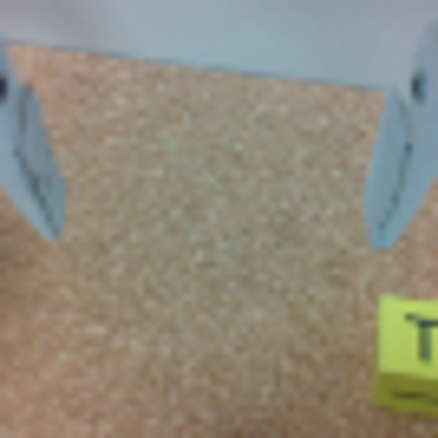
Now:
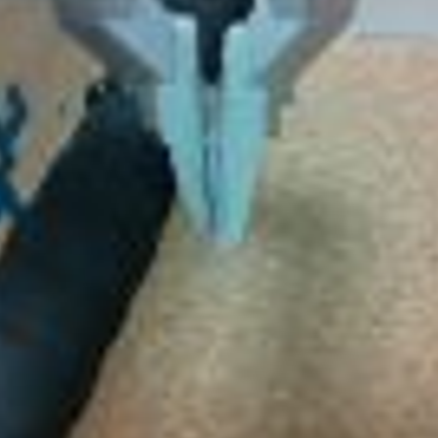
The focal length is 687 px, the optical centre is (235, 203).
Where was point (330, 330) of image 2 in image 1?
out of view
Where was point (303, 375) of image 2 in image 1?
out of view
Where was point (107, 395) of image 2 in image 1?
out of view
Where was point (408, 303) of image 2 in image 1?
out of view
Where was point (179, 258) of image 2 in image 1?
out of view
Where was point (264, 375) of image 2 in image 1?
out of view
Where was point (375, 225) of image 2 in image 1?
out of view
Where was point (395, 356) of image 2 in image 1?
out of view
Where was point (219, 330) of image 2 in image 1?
out of view
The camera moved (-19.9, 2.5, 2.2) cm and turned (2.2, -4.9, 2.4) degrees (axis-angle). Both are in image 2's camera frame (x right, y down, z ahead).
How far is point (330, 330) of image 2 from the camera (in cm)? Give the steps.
Same point in image 1: out of view, so can't triangulate
Depth ≈ 30.8 cm
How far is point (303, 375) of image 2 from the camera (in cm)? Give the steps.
Same point in image 1: out of view, so can't triangulate
Depth ≈ 29.5 cm
